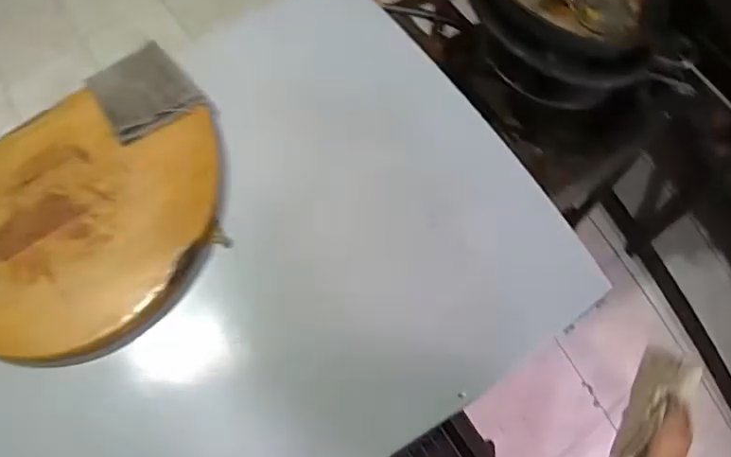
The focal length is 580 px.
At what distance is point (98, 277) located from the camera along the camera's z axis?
1.924 ft

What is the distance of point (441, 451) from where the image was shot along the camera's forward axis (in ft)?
4.157

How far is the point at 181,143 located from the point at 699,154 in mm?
1092

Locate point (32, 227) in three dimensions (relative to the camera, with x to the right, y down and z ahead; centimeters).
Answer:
(-38.3, 0.0, 59.5)

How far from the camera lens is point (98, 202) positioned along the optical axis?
2.009 feet

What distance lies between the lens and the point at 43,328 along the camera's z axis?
0.568 m

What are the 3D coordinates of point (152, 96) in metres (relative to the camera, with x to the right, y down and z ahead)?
(-0.256, -0.162, 0.662)

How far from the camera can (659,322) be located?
129.8cm

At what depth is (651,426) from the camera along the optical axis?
543mm

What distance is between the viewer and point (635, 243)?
4.583 feet

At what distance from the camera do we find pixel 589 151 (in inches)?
36.97

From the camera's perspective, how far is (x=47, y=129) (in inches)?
25.24

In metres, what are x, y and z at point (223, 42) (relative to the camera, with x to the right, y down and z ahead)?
(-0.171, -0.233, 0.683)
